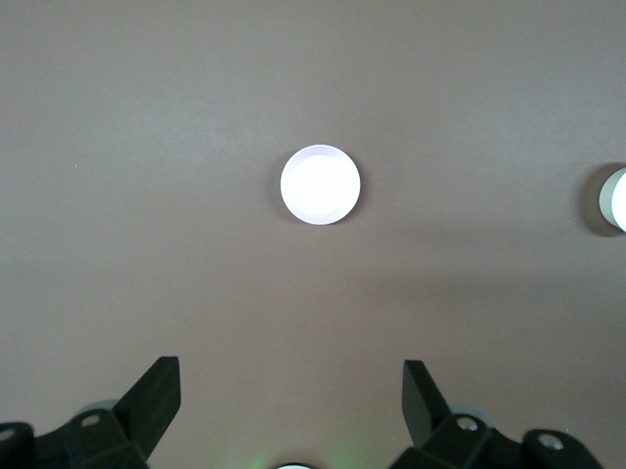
So how far away from us is the spot at pixel (110, 251) in this picture?
A: 65 cm B: 39 cm
A: 65 cm
What depth does the camera see the spot at pixel (326, 92) at?
A: 59 cm B: 127 cm
A: 59 cm
Checking: how far is the spot at pixel (536, 239) from the spot at pixel (404, 286)?
A: 23 cm B: 11 cm C: 47 cm
A: 23 cm
Could you tell me how far apart the spot at pixel (110, 251) and the spot at pixel (258, 179) really are?
A: 13 cm B: 62 cm C: 133 cm D: 29 cm
D: 29 cm
For this image, determine the depth of the spot at pixel (201, 46).
A: 29 cm B: 59 cm
B: 59 cm
depth of the spot at pixel (536, 239)
A: 221 cm B: 94 cm C: 145 cm D: 62 cm
D: 62 cm
